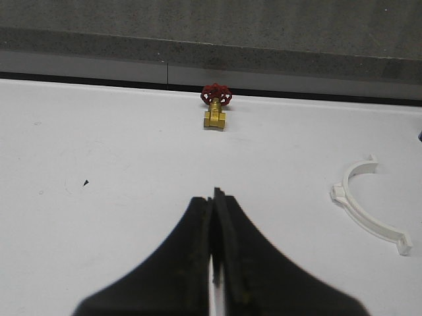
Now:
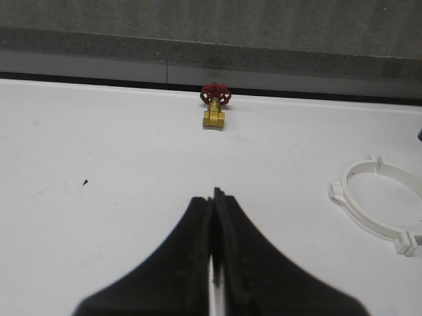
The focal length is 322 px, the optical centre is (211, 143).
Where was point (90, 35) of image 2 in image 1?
[91, 35]
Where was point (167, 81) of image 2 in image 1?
[167, 81]
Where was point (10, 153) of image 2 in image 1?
[10, 153]
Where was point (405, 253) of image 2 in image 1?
[407, 254]
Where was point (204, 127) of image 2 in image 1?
[205, 127]
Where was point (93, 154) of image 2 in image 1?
[94, 154]
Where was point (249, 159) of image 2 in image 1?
[250, 160]
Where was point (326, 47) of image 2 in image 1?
[326, 47]
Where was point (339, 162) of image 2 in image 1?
[340, 163]
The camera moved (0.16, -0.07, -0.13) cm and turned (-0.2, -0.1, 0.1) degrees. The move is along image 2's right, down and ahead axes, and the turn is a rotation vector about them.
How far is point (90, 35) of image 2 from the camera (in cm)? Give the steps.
Match in image 1: (91, 35)
Lens distortion: small
Without the rotation = (91, 35) rotated by (0.2, 0.1, -0.1) degrees = (91, 34)
Shift in x = 91 - 90 = 1 px, too small to triangulate
Depth ≈ 52.2 cm
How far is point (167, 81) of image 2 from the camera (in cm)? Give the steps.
Match in image 1: (167, 81)
Lens distortion: small
Without the rotation = (167, 81) rotated by (0.2, 0.1, -0.1) degrees = (167, 80)
Shift in y = 80 - 81 = -1 px, too small to triangulate
Depth ≈ 58.8 cm
